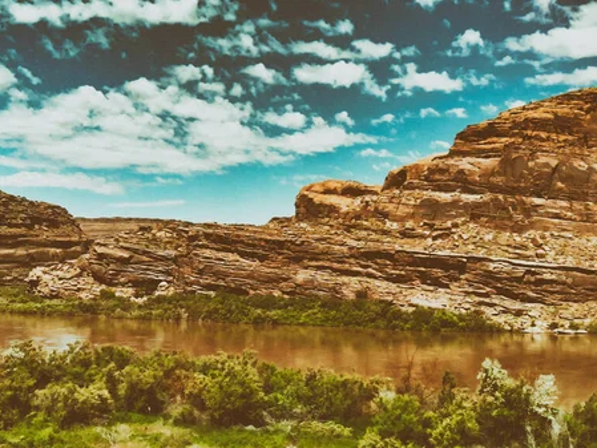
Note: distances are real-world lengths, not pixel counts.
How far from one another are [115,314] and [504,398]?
33695 mm

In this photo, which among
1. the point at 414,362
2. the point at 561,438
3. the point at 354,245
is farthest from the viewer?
the point at 354,245

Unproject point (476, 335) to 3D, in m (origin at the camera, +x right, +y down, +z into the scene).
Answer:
(12.45, 7.83, 37.17)

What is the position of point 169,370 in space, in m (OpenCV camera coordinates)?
(-4.72, 5.35, 18.82)

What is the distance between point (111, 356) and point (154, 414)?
471cm

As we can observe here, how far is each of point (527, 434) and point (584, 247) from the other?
42146 mm

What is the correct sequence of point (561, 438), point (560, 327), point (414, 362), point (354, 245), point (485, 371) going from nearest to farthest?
1. point (561, 438)
2. point (485, 371)
3. point (414, 362)
4. point (560, 327)
5. point (354, 245)

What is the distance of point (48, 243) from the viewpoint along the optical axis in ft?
246

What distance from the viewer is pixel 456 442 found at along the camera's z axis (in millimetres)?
14072

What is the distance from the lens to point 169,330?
119ft

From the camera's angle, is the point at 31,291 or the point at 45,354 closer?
the point at 45,354

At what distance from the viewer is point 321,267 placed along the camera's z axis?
47.1 m

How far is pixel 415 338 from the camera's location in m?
35.4

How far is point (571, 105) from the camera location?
204 feet

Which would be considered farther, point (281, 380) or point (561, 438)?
point (281, 380)

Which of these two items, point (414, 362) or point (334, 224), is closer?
point (414, 362)

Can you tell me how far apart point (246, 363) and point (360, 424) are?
16.5 feet

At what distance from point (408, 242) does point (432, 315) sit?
9950 millimetres

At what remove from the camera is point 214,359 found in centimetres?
1975

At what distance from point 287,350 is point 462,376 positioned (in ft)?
32.5

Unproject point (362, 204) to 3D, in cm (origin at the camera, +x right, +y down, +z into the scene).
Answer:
(831, -261, 6876)

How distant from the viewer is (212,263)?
1917 inches

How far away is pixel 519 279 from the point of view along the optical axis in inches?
1745
